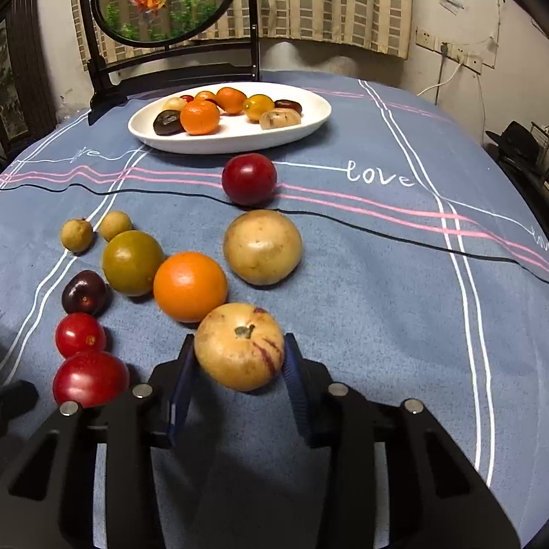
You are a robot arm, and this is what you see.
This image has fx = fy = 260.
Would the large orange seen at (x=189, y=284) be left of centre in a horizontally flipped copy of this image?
no
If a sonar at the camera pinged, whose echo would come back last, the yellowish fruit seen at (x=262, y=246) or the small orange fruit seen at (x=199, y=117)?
the small orange fruit
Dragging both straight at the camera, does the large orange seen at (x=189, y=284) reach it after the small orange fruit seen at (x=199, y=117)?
no
